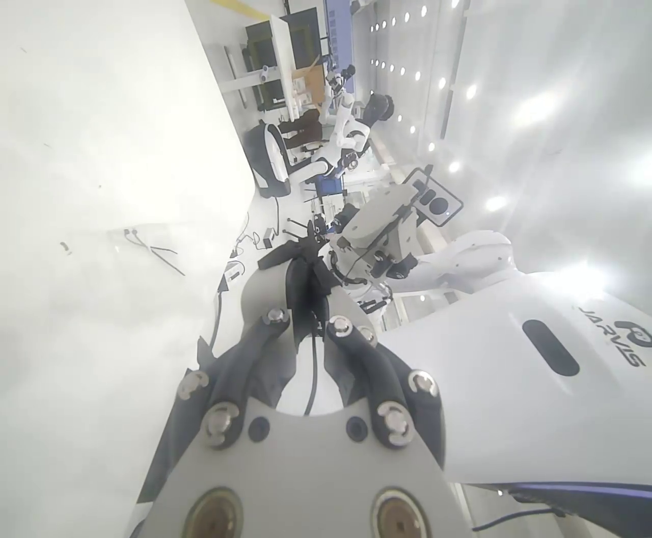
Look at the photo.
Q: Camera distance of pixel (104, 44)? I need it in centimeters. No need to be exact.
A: Pixel (104, 44) sits about 27cm away.
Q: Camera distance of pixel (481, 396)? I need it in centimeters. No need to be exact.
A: Pixel (481, 396) sits about 28cm away.
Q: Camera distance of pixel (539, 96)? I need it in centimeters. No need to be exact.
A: Pixel (539, 96) sits about 321cm away.
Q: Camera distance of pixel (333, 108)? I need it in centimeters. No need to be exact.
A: Pixel (333, 108) sits about 217cm away.
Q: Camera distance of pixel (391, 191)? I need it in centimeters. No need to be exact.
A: Pixel (391, 191) sits about 16cm away.
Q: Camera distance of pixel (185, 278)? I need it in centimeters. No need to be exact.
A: Pixel (185, 278) sits about 35cm away.
